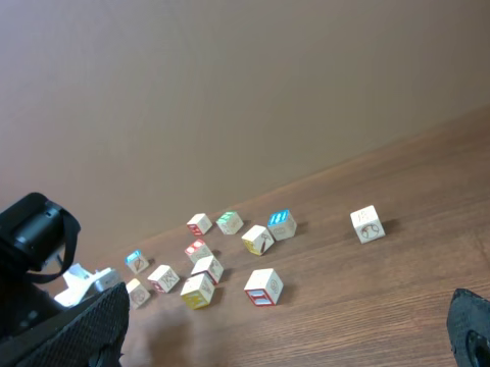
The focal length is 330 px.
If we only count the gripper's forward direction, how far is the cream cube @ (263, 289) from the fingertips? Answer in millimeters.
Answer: roughly 211 mm
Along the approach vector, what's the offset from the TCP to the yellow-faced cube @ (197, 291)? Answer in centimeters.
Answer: roughly 25.5 cm
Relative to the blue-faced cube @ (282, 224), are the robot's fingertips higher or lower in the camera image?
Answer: lower
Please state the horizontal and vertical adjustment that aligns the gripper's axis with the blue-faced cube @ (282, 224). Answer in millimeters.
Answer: 12 mm left, then 180 mm down
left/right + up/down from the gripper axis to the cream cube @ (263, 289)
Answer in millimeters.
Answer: 29 mm left, then 187 mm down
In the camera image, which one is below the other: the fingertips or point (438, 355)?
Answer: point (438, 355)
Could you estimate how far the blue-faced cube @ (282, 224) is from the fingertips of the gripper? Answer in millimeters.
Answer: roughly 380 mm
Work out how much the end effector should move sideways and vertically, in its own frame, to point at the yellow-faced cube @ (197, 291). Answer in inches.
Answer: 4.7 in left, then 9.1 in down
